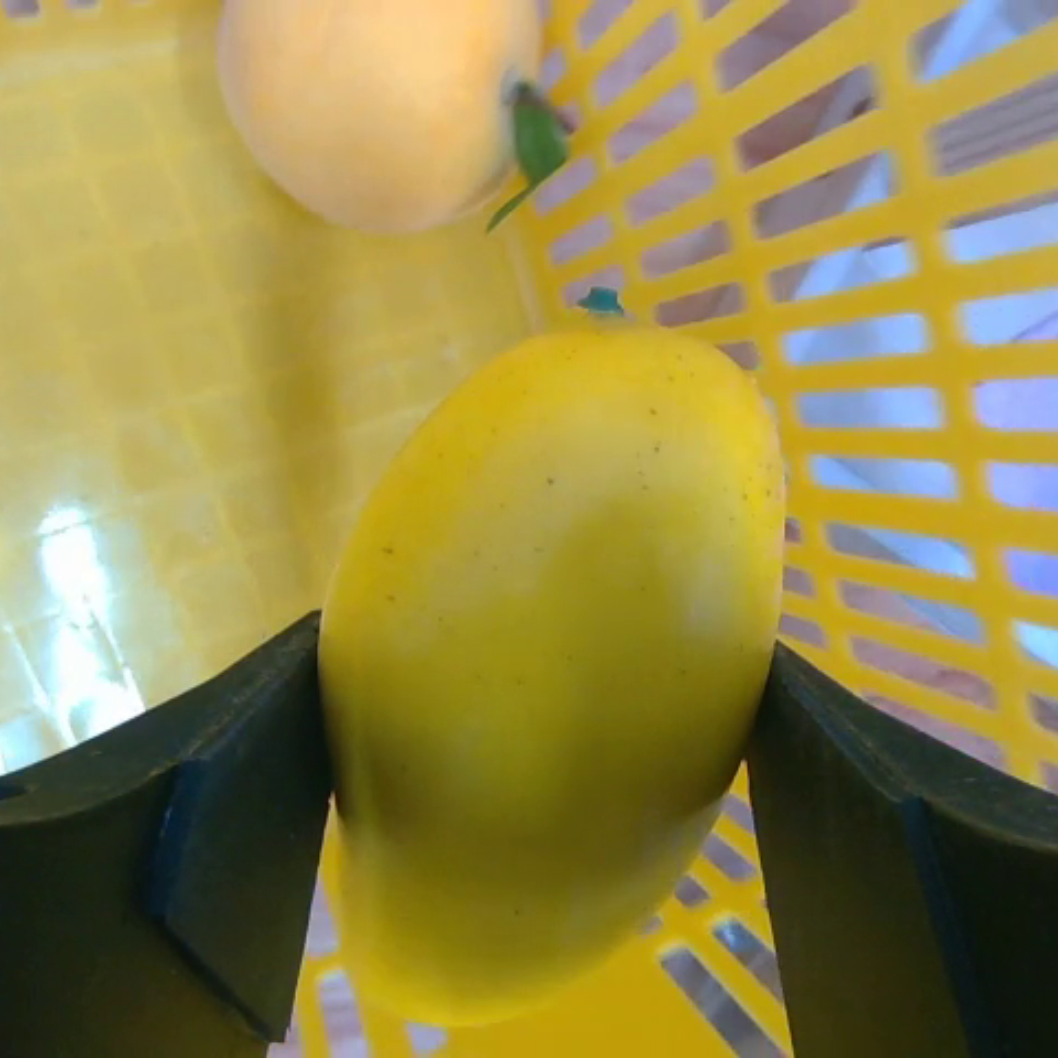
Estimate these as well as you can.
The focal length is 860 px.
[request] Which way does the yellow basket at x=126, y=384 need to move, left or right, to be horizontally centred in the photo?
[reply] right
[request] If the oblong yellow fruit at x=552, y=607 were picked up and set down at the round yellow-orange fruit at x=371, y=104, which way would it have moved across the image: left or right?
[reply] left
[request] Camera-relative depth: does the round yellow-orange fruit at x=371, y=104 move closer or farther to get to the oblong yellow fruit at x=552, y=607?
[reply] closer
